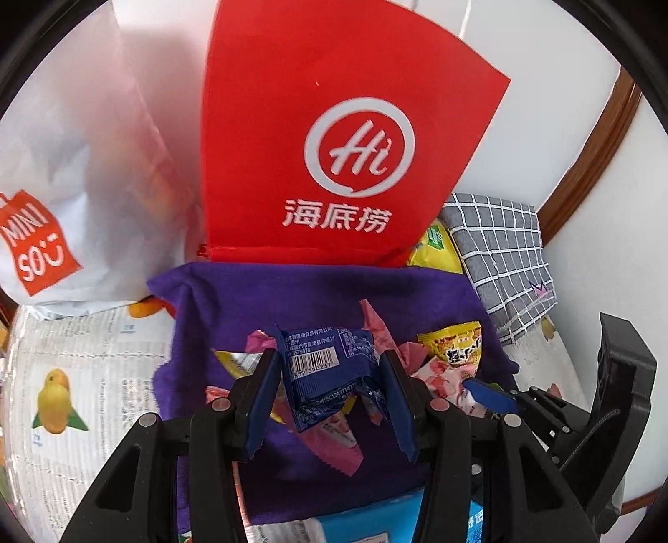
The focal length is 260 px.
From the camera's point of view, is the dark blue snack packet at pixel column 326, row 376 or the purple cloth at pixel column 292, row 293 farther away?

the purple cloth

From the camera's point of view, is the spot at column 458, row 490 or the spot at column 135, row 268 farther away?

the spot at column 135, row 268

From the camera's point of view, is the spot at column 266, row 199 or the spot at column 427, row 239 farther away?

the spot at column 427, row 239

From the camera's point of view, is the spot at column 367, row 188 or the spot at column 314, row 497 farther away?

the spot at column 367, row 188

